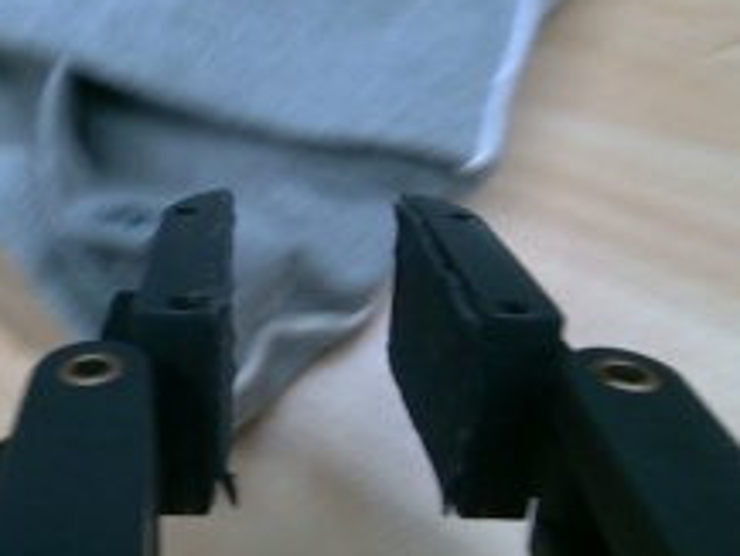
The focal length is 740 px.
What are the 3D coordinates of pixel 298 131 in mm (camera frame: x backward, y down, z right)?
(-131, -26, -13)

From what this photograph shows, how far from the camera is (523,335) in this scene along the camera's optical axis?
7.5 cm

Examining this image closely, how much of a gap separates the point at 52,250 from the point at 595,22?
0.481 feet

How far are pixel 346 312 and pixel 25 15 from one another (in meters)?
0.088

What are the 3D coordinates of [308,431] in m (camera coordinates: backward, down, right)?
(-0.137, 0.028, -0.012)

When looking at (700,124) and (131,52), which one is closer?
(131,52)

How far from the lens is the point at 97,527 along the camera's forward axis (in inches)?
2.03

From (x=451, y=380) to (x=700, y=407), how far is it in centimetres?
2.2

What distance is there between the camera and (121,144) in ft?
0.461

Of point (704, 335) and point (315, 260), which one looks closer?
point (315, 260)

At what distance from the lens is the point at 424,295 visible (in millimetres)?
87

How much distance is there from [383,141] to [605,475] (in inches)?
3.13

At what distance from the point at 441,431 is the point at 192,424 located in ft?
0.087

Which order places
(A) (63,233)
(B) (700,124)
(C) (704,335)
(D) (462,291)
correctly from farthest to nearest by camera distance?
(B) (700,124), (C) (704,335), (A) (63,233), (D) (462,291)

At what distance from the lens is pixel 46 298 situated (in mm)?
136

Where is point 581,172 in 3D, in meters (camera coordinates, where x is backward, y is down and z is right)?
(-0.172, -0.024, 0.046)

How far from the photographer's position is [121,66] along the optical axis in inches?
5.18

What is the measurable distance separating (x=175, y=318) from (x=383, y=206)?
0.073 meters

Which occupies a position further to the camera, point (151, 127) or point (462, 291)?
point (151, 127)

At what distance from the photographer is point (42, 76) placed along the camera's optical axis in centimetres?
14.1

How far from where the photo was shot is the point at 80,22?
0.136 metres

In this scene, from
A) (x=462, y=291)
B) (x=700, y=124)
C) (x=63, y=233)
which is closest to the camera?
(x=462, y=291)

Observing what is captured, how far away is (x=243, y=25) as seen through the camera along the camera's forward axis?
13.9 cm
